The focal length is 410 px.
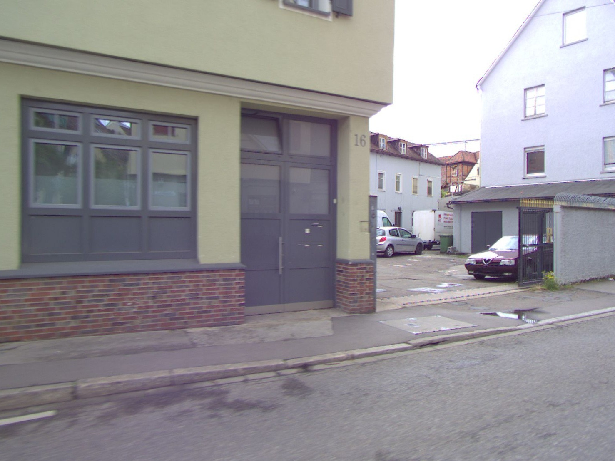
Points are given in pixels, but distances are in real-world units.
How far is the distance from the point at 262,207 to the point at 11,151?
11.4ft

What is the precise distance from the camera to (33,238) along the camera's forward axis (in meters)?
5.17

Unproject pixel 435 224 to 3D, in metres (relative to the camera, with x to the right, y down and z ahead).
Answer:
(7.87, -0.38, 25.35)

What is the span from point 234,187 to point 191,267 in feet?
4.34

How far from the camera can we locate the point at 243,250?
6605 millimetres

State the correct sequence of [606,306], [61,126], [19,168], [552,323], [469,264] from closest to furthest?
1. [19,168]
2. [61,126]
3. [552,323]
4. [606,306]
5. [469,264]

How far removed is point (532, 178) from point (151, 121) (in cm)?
2252

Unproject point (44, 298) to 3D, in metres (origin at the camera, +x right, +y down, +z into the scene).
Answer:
(-3.27, 0.82, 5.04)

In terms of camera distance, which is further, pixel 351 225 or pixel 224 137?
pixel 351 225

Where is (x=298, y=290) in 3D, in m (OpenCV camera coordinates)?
(-0.16, 0.99, 7.12)

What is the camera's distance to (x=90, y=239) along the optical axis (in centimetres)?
546

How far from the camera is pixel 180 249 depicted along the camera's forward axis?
602 cm

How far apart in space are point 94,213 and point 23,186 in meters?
0.85

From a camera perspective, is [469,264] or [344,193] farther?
[469,264]

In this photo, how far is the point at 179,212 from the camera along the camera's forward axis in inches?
236

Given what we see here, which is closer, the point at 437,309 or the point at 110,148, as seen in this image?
the point at 110,148

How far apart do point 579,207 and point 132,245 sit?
1219cm

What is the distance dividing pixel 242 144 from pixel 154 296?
8.70 ft

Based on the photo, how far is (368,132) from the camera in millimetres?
7368

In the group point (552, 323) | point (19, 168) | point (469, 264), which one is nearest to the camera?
point (19, 168)

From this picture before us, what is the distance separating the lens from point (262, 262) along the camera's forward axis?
22.3 ft

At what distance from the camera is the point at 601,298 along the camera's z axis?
9.53 metres

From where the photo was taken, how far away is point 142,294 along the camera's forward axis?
5.56 meters
